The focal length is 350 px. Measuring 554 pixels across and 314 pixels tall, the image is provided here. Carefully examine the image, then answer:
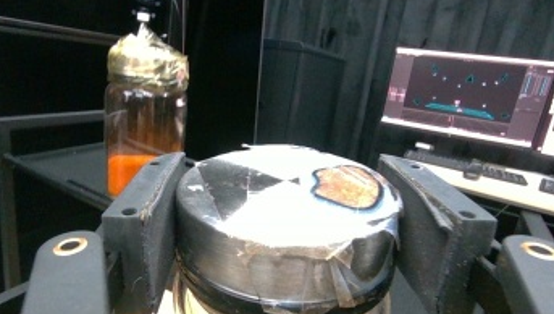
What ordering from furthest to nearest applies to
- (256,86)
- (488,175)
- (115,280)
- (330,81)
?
(330,81), (488,175), (256,86), (115,280)

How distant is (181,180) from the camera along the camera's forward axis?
93 mm

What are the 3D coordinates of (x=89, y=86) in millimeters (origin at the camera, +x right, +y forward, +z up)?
(-670, 1201, 252)

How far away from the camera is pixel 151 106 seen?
0.774 feet

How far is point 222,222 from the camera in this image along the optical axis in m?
0.073

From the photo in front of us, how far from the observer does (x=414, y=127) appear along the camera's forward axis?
75.13 inches

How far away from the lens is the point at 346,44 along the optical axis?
7.371ft

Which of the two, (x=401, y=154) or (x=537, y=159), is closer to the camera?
(x=537, y=159)

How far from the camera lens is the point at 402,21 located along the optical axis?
208.3cm

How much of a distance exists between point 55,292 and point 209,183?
43 mm

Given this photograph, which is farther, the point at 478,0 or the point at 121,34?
the point at 478,0

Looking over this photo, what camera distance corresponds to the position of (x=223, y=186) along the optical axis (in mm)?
88

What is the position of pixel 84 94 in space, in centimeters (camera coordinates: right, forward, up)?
(-68.4, 119.4, 22.2)

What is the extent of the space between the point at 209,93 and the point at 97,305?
1.349m

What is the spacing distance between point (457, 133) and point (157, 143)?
1.860 m

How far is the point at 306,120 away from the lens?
193.1 cm

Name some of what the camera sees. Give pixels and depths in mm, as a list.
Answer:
- jar [288, 227]: 74 mm

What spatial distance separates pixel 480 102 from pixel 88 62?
174.5 centimetres
